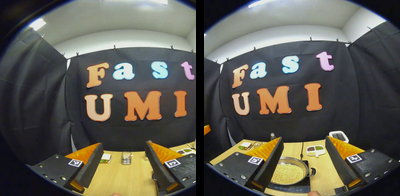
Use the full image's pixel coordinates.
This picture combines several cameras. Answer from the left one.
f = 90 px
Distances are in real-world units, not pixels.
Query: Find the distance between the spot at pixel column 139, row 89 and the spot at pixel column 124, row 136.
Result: ~0.554 m
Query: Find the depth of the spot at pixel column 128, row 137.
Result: Approximately 0.776 m.
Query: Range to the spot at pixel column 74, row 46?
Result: Somewhere near 1.279 m.
